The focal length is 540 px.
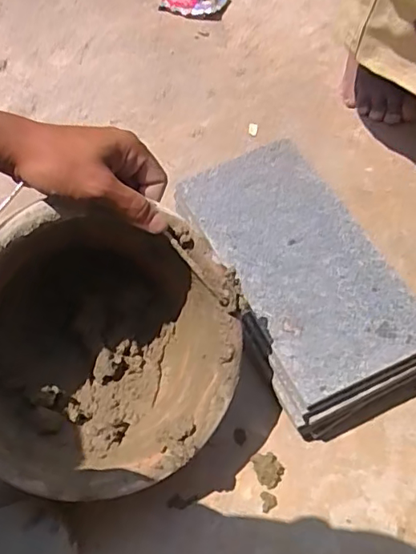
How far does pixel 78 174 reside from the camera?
389 mm

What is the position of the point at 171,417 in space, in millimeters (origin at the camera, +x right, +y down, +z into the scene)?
(-36, 133, 506)

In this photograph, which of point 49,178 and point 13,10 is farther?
point 13,10

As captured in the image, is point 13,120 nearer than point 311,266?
Yes

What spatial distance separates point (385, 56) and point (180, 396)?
470mm

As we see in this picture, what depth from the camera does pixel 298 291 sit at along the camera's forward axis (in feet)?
1.848

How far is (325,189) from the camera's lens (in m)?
0.630

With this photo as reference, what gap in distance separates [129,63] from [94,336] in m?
0.555

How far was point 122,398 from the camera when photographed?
539 mm

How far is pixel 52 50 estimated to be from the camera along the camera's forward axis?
0.938m

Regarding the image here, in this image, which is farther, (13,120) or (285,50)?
(285,50)

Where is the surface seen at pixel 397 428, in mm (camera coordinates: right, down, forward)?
(196, 159, 578)

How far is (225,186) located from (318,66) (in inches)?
14.82

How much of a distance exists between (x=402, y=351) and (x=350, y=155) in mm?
357

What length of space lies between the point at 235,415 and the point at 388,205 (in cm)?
36.2

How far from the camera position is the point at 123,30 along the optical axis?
0.963m

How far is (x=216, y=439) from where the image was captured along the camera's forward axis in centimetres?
56.7

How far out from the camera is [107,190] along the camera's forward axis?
39.4 cm

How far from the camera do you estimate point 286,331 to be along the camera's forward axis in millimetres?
544

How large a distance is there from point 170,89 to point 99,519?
2.136 ft

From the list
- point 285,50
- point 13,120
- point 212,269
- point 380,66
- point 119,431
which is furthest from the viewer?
point 285,50

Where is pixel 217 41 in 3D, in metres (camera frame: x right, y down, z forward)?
(0.014, -0.403, 0.934)

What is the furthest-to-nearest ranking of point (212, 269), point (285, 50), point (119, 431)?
point (285, 50), point (119, 431), point (212, 269)
